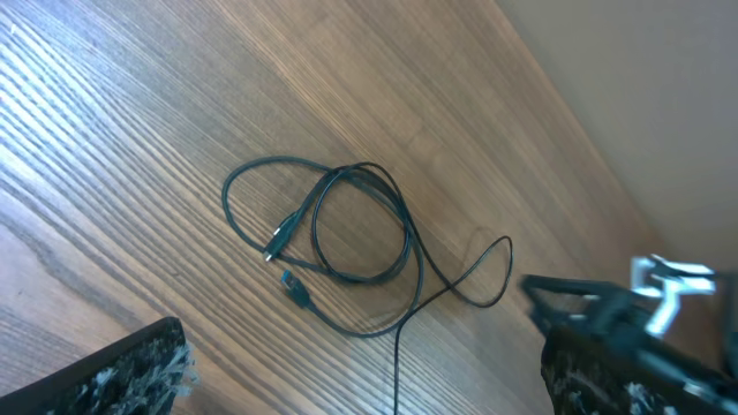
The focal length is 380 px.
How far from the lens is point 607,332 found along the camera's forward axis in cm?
29.9

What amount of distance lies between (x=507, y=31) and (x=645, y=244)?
49.7 centimetres

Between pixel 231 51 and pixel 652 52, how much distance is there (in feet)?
1.874

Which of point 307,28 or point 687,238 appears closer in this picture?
point 307,28

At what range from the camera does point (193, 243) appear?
30.2 cm

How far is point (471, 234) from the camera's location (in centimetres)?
47.2

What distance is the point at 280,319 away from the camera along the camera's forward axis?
1.086 ft

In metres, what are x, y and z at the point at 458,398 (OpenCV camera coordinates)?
(0.101, 0.217, 0.425)

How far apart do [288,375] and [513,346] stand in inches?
12.01

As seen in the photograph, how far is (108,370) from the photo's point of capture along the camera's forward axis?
67mm

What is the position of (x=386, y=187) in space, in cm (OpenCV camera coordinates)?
(1.9, -2.3, 41.2)

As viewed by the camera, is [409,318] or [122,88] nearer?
[122,88]

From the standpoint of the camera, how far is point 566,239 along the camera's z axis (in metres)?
0.585

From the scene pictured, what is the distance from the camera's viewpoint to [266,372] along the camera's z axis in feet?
1.044

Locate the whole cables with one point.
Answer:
(345, 225)

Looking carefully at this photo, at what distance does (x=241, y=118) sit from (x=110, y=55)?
0.106m

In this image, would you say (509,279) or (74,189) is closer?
(74,189)

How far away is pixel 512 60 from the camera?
1.888ft
